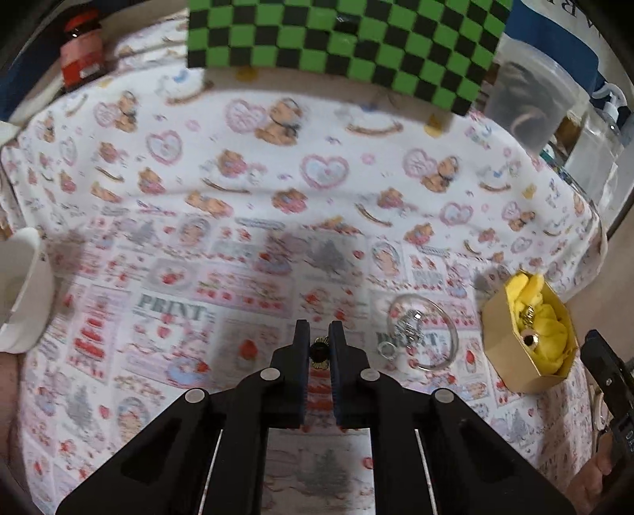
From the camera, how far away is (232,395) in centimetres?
6.7

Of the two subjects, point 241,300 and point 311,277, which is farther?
point 311,277

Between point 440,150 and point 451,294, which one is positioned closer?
point 440,150

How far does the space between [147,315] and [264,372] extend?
0.376 feet

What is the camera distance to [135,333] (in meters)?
0.128

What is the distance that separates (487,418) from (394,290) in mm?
142

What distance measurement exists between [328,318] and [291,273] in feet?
0.150

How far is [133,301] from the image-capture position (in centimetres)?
14.1

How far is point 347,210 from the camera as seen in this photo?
0.208m

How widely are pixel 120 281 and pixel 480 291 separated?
1.117 feet

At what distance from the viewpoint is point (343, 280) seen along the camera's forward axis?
0.193 meters

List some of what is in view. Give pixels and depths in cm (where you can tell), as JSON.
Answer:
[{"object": "clear bangle", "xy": [424, 333]}, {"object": "dark stone", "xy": [317, 351], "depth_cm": 11.7}, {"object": "printed tablecloth", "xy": [167, 278], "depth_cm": 16.0}]

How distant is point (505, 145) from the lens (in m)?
0.138

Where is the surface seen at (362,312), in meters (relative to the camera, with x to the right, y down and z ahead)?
(0.035, 0.036, 0.178)

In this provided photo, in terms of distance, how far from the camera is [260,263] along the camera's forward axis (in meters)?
0.187

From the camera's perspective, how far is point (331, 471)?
10.4cm

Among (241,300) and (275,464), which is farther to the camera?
(241,300)

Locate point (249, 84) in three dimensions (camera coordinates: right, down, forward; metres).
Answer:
(-0.042, -0.115, 0.120)
